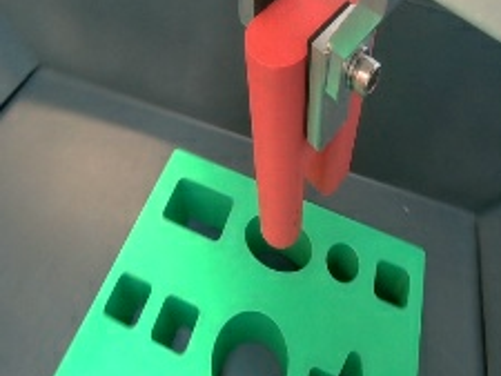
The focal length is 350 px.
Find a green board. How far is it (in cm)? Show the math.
Position in the image: (194, 294)
Edge pixels: (94, 304), (421, 304)
Size in pixels = 421 − 94 = 327 px
Real size ≈ 24.3 cm
Depth = focal length × real size / size in pixels = 350 × 24.3 / 327 = 26.0 cm
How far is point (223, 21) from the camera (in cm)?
33.8
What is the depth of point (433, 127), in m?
0.34
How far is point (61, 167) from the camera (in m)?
0.36
